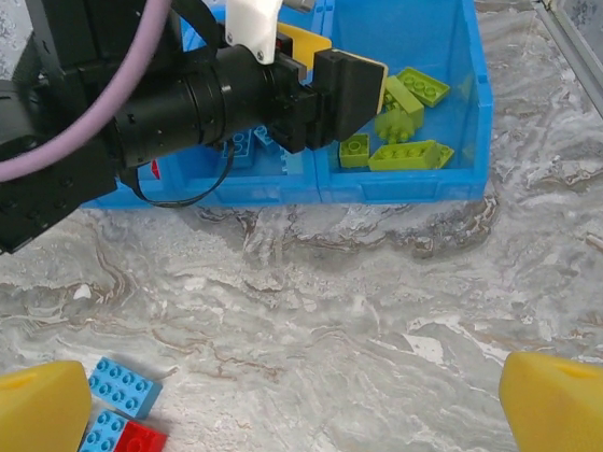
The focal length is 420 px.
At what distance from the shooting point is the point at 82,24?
19.2 centimetres

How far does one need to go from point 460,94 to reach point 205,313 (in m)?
0.343

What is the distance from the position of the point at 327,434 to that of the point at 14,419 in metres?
0.314

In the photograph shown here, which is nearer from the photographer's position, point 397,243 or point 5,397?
point 5,397

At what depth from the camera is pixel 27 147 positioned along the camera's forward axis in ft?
0.630

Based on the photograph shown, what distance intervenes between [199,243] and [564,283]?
0.356 m

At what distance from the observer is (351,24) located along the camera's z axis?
1.622 feet

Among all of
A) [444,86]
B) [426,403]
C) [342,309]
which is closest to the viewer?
[426,403]

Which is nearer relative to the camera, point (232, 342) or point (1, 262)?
point (232, 342)

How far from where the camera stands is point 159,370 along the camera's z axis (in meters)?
0.396

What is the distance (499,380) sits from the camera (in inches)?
13.43

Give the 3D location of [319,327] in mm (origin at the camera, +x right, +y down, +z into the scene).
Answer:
(16, 94, 390)

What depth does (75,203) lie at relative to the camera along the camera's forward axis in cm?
22.3

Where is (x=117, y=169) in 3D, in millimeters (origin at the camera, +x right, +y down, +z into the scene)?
(-106, -33, 239)

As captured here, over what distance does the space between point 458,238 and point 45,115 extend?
1.161 feet

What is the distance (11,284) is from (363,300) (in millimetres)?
409

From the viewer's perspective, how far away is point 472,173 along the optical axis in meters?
0.378

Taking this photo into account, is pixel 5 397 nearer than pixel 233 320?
Yes

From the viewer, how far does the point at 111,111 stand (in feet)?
0.567

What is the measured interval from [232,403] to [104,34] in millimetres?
304

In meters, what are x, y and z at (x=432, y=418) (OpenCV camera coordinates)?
(0.103, 0.152, 0.336)

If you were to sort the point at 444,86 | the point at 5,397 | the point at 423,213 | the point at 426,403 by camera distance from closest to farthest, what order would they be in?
1. the point at 5,397
2. the point at 426,403
3. the point at 423,213
4. the point at 444,86

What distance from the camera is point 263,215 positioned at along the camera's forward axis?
46.8 centimetres
